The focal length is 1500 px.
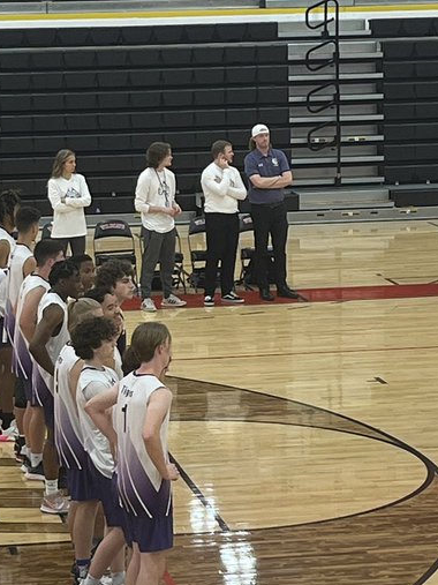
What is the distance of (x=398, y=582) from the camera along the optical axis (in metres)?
6.69

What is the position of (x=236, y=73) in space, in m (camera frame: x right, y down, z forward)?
(0.24, -2.91, 19.92)

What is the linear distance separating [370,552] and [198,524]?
92 cm

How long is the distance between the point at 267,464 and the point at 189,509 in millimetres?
979

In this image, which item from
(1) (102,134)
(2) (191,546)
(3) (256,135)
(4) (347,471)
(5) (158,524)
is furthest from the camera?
(1) (102,134)

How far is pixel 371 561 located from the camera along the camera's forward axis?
6.98 m

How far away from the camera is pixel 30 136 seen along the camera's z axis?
19.1 meters

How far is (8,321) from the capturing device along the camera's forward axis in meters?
8.26

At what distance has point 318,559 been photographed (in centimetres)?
702

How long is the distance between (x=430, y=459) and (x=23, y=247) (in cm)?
262

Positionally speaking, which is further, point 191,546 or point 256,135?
point 256,135

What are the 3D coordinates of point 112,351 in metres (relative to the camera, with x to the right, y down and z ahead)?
(-0.42, 0.23, 5.95)

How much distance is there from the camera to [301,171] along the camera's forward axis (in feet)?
65.3

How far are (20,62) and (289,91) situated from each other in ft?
12.0

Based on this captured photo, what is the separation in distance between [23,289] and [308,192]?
12.4 m

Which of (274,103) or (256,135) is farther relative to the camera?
(274,103)

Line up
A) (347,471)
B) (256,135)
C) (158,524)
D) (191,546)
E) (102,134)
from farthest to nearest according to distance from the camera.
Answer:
1. (102,134)
2. (256,135)
3. (347,471)
4. (191,546)
5. (158,524)

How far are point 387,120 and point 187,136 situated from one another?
9.00ft

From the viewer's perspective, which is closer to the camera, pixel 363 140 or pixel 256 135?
pixel 256 135

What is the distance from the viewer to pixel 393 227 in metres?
18.6

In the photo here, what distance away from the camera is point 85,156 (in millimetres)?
19045

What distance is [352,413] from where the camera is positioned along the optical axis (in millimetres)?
9762

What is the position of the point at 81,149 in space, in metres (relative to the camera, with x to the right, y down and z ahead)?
(-1.76, -1.83, 19.10)
